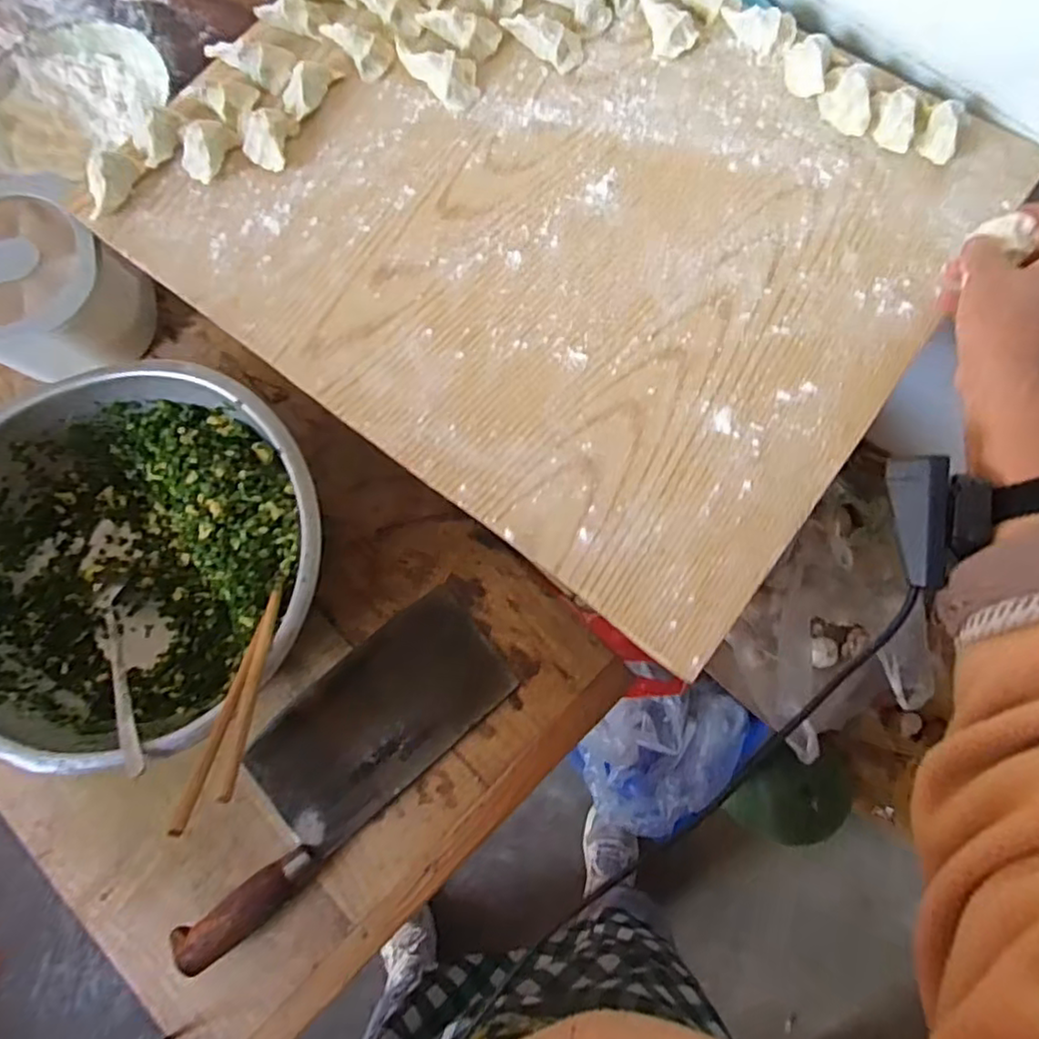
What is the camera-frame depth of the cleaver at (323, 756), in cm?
48.2
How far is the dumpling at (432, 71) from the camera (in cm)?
50.5
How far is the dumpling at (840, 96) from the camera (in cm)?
48.4
